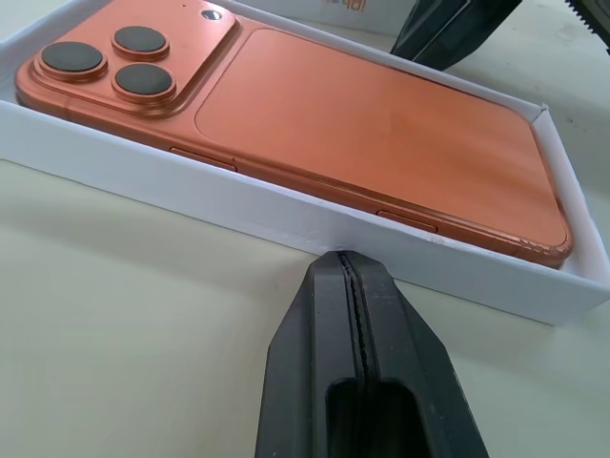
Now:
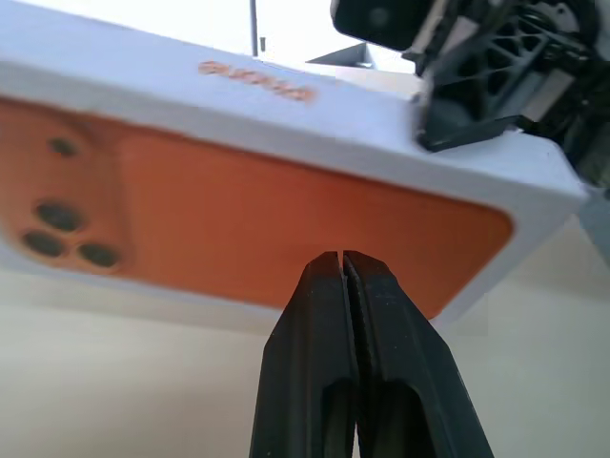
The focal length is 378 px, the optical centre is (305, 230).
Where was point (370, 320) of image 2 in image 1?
on the gripper
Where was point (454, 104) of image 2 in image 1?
moved
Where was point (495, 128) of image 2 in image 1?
moved
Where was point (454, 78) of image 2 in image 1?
moved
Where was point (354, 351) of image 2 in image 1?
on the gripper
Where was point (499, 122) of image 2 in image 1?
moved
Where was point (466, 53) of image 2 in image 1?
moved
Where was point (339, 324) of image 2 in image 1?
on the gripper
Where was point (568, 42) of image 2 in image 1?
out of view
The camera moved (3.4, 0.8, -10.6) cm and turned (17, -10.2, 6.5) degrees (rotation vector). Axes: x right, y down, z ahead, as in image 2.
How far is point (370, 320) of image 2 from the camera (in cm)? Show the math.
Same point in image 1: it moves with the camera, so can't triangulate
Depth: about 6.5 cm
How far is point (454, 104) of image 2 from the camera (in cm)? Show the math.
Same point in image 1: it moved, so can't triangulate
Depth: about 9.6 cm
